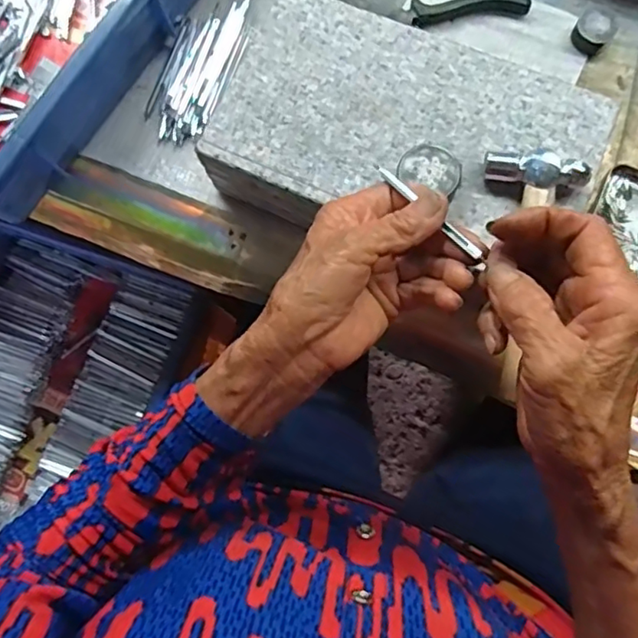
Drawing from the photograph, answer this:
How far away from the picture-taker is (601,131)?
0.372 meters

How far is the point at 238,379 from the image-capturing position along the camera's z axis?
0.289 metres

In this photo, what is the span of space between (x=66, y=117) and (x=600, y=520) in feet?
1.396

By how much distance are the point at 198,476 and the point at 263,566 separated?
0.056 metres

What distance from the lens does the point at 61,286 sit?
72.3cm

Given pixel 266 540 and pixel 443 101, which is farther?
pixel 443 101

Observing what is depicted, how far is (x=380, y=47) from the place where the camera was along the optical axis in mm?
393

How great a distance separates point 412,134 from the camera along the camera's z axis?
0.380 meters

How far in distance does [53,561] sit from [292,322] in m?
0.174

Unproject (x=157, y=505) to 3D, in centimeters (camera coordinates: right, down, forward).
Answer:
(-8.5, 9.8, 31.5)

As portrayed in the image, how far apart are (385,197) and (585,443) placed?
0.158m

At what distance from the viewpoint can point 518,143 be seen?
375 mm

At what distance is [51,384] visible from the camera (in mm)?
734

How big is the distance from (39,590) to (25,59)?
426 millimetres

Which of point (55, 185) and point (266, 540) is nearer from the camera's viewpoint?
point (266, 540)

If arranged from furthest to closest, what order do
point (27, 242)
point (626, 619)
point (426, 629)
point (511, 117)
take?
1. point (27, 242)
2. point (511, 117)
3. point (426, 629)
4. point (626, 619)

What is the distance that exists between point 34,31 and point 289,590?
48.8 cm

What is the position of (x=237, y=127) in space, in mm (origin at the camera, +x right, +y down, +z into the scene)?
(-55, -130, 392)

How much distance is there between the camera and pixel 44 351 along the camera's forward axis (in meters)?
0.719

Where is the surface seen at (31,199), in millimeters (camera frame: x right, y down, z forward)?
(-226, -94, 460)

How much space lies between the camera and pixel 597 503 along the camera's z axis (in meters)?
0.246

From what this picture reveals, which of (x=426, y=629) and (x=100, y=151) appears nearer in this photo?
(x=426, y=629)

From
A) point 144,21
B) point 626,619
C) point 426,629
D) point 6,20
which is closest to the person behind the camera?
point 626,619
